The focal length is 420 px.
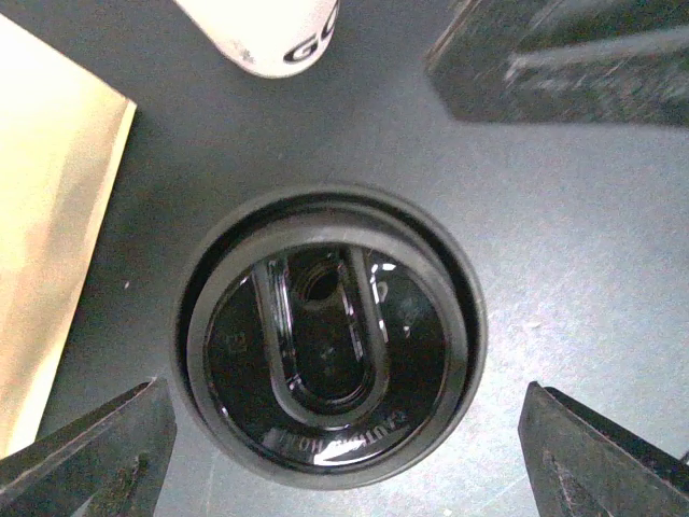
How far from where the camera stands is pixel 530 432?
0.090 metres

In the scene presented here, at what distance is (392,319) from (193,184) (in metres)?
0.153

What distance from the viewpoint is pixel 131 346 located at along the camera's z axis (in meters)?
0.220

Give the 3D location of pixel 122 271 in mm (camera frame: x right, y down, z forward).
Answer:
(-117, 6, 219)

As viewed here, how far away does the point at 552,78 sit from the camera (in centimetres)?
7.2

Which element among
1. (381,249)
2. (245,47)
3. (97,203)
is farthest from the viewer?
(97,203)

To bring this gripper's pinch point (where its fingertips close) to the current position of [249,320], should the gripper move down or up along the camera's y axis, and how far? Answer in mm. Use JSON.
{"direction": "up", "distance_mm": 18}

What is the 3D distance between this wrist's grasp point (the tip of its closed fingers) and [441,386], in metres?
0.027

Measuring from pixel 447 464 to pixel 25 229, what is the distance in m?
0.221

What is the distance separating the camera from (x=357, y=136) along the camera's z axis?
0.707 ft

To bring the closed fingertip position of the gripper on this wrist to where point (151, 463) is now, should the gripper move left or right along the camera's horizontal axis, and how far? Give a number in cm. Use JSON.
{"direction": "left", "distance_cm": 4.0}

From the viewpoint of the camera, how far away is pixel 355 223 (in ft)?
0.323

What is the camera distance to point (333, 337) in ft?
0.360

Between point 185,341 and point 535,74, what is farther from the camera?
point 185,341

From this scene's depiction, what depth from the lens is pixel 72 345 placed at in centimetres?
22.1

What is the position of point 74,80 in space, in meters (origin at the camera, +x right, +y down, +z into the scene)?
(-0.114, -0.076, 0.176)

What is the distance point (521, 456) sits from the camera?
8.48 inches

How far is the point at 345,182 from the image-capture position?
0.708ft

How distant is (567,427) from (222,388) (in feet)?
0.259

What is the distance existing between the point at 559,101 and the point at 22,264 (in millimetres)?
196

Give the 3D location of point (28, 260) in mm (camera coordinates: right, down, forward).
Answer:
(-131, 0, 172)

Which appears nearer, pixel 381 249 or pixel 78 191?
pixel 381 249

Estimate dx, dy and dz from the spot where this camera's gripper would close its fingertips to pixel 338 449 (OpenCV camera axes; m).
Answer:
(-0.003, 0.016, 0.014)

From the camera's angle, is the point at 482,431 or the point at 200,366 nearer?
the point at 200,366

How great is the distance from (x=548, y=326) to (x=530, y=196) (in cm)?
6.7

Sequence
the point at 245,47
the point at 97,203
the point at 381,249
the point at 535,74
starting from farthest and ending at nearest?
1. the point at 97,203
2. the point at 245,47
3. the point at 381,249
4. the point at 535,74

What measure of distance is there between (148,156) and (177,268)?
60 mm
